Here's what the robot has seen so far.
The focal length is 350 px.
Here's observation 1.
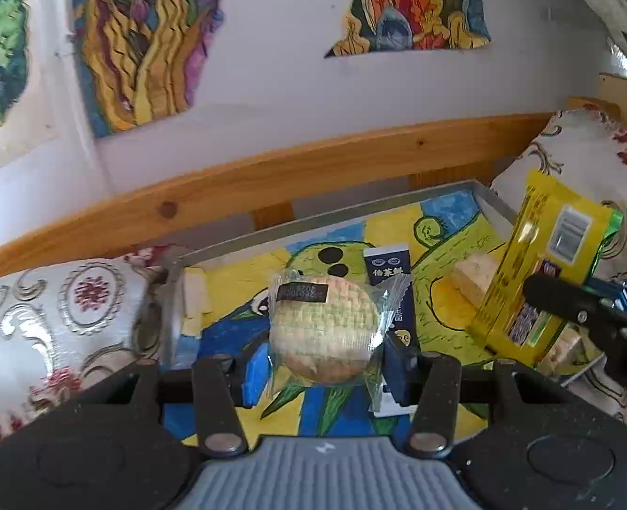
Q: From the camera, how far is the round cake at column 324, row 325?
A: 14.0 centimetres.
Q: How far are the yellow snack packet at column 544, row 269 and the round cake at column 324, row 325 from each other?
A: 14.8 centimetres.
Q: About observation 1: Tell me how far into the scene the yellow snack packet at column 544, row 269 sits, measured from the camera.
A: 18.3 centimetres.
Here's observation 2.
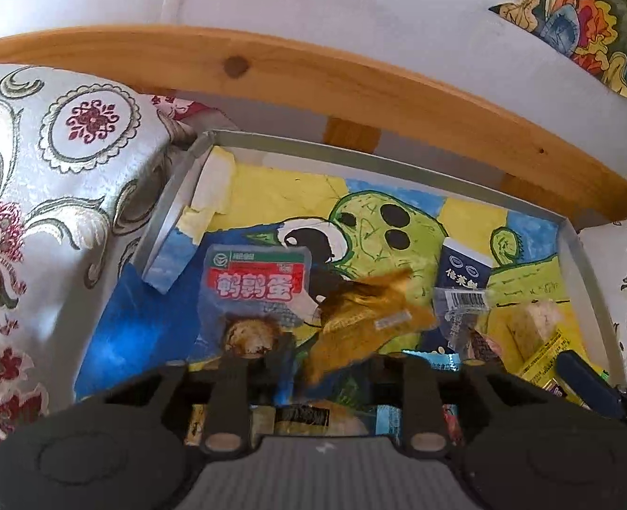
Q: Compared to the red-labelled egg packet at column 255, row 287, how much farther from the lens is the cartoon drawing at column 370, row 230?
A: 5.5 centimetres.
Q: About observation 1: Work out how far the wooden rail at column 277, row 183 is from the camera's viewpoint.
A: 35.7 centimetres.
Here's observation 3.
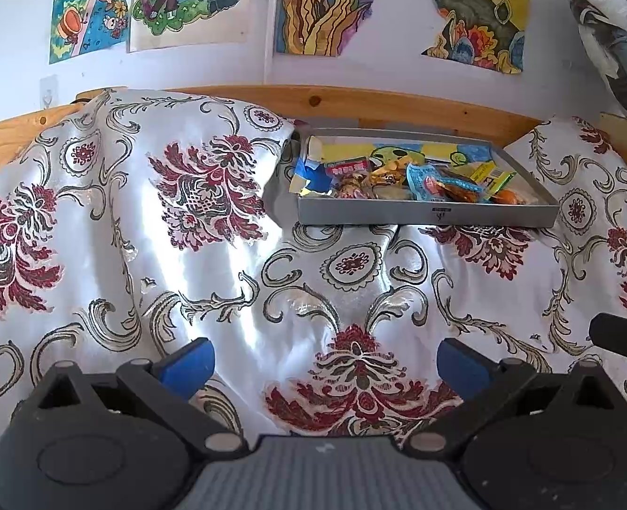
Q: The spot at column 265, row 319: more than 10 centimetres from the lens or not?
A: Yes.
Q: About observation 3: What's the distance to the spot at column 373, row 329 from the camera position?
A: 30.6 centimetres.
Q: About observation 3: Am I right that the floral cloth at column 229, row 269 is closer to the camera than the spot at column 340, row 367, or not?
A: No.
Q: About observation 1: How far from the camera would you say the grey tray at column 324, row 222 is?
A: 36.8 centimetres.
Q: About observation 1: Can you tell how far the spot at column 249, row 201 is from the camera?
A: 35.9 centimetres.
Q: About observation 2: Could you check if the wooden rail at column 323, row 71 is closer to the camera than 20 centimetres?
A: No.
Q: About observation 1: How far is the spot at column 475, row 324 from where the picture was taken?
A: 24.1 centimetres.
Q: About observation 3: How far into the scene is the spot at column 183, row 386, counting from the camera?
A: 10.8 centimetres.
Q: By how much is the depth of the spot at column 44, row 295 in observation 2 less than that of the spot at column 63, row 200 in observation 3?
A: 15.5 centimetres.
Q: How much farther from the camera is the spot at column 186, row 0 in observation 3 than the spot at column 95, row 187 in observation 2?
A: 34.5 centimetres.
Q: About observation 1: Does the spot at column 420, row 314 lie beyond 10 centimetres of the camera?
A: Yes.
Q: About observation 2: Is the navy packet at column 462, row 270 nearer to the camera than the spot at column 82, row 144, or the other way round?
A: The spot at column 82, row 144.
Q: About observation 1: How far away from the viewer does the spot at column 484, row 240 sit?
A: 33.4 centimetres.
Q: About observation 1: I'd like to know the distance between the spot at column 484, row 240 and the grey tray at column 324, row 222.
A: 17.2 centimetres.
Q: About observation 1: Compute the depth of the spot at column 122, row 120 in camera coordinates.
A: 34.1 centimetres.
